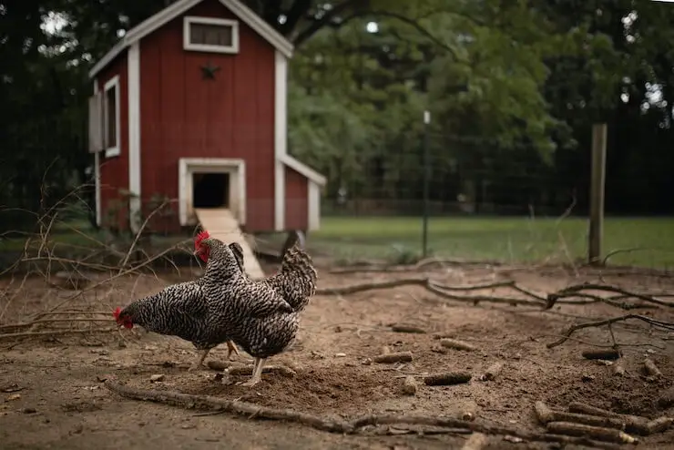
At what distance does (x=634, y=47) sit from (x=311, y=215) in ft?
12.2

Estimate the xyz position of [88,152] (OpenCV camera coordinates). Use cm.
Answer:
(-240, -70, 657)

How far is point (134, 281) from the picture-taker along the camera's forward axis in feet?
16.5

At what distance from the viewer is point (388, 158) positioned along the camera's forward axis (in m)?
9.93

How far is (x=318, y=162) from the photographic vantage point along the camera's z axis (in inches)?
355

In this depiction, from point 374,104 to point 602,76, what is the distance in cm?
392

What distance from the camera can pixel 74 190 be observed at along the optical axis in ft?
17.2

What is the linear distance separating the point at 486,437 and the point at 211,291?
163 cm

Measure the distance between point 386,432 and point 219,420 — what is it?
754 millimetres

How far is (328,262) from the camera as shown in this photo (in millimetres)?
8492

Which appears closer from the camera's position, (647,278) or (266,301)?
(266,301)

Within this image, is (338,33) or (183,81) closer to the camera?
(183,81)

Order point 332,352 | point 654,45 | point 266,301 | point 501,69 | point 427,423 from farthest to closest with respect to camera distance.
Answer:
point 501,69 > point 654,45 > point 332,352 > point 266,301 > point 427,423

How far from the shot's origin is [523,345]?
4645mm

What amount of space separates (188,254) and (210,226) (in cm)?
69

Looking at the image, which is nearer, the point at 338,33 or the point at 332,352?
the point at 332,352

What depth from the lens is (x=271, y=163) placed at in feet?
23.4

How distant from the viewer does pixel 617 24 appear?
7.10 metres

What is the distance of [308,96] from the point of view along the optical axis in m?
9.51

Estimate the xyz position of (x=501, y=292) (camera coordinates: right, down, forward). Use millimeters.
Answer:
(1653, 682, 6840)

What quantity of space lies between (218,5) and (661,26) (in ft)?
14.3

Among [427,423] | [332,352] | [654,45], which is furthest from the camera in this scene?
[654,45]

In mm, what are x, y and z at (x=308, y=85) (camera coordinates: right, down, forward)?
(-418, -2039, 9922)
